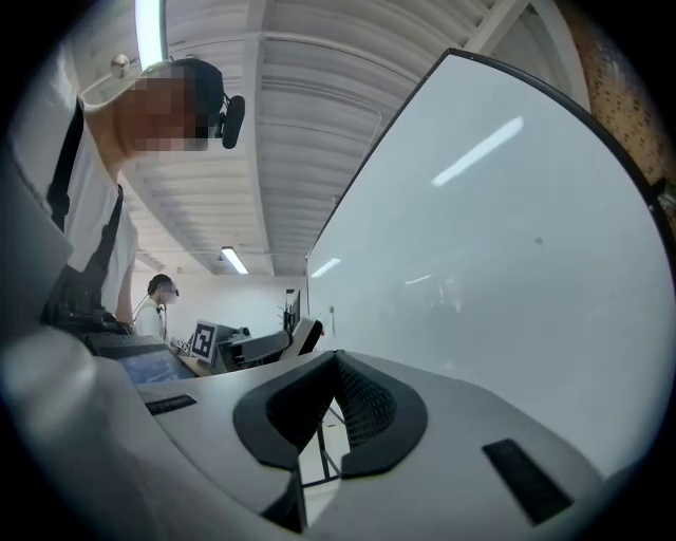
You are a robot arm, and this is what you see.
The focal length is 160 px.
Query: Compared to the point at (484, 264), how much farther from the lens is the point at (419, 208)?
Result: around 0.4 ft
Query: Please tell me whether the point at (238, 141) or the point at (205, 236) is farther from the camera.
Result: the point at (205, 236)
Query: What's the z-distance of the point at (269, 246) from the camera?
Result: around 11.5 ft
Query: Which has the larger distance to the camera, the point at (335, 200) or the point at (305, 173)?
Result: the point at (335, 200)
